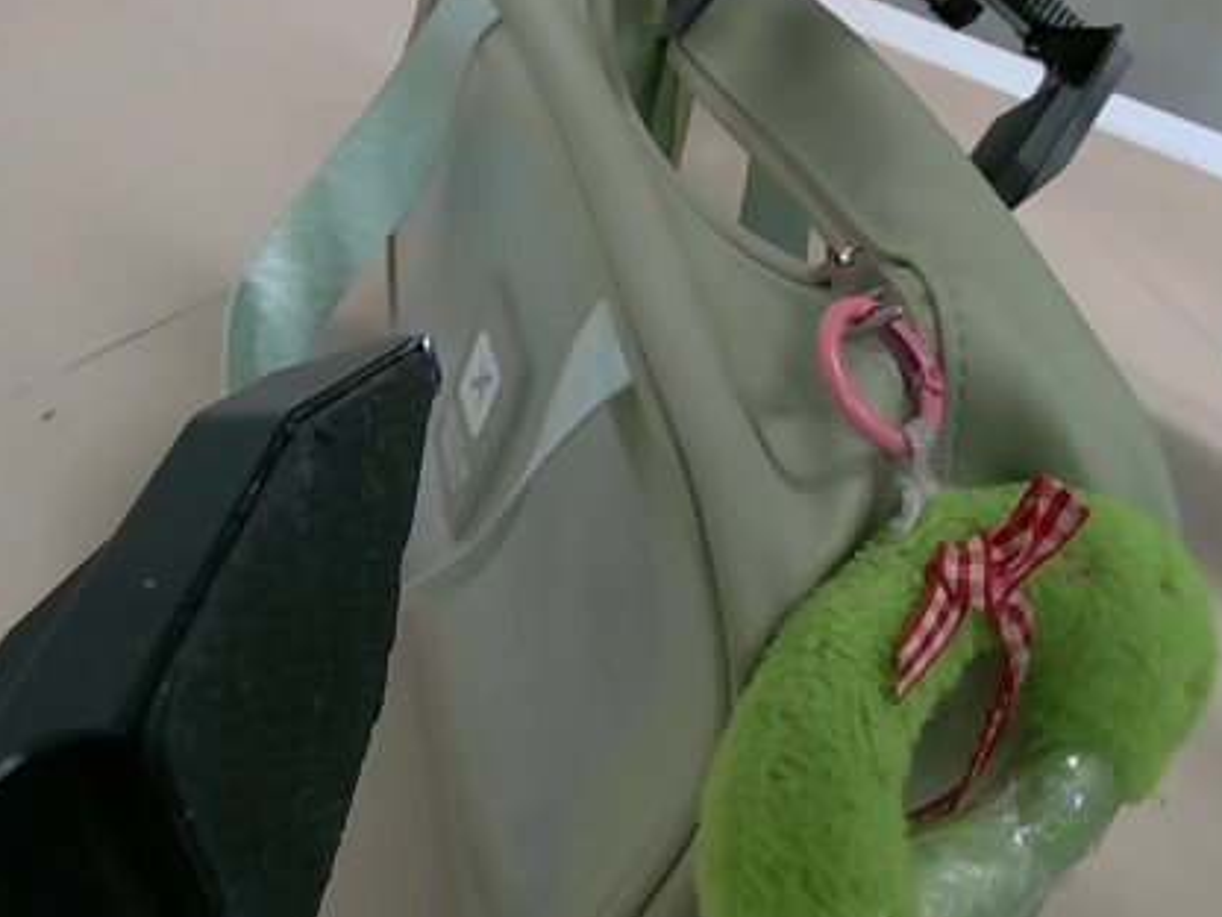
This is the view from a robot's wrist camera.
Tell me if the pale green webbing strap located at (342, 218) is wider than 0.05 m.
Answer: No.
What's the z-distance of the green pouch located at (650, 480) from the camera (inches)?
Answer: 6.6
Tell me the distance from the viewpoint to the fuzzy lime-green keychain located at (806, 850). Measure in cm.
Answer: 13.2
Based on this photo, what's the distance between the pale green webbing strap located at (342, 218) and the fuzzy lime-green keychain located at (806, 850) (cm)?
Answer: 19.4
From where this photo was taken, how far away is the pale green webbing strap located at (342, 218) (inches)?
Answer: 10.8
